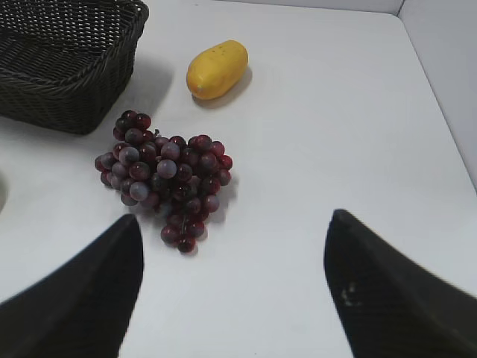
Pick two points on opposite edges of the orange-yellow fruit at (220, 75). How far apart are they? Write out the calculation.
Physical size ≈ 6.2 cm
Edge pixels: (208, 49), (228, 91)
Apparent size = √((228 - 208)² + (91 - 49)²) = 47 px
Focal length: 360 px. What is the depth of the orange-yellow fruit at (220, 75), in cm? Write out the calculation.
Depth = focal length · physical size / apparent size = 360 · 6.2 / 47 = 47.5 cm
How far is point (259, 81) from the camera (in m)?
0.53
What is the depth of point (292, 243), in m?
0.37
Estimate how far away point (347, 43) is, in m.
0.60
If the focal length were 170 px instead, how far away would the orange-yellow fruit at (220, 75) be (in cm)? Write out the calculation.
Depth = focal length · physical size / apparent size = 170 · 6.2 / 47 = 22.4 cm
